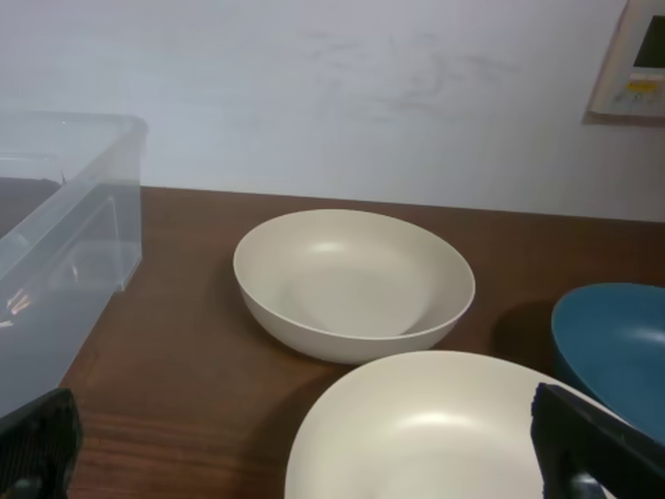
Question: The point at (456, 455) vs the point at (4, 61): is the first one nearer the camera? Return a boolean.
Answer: true

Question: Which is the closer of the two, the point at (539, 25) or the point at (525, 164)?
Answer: the point at (539, 25)

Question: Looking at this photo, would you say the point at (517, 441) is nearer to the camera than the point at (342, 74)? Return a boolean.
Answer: true

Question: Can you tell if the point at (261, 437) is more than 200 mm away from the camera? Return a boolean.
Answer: true

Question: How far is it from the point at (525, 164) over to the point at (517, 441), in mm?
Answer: approx. 414 mm

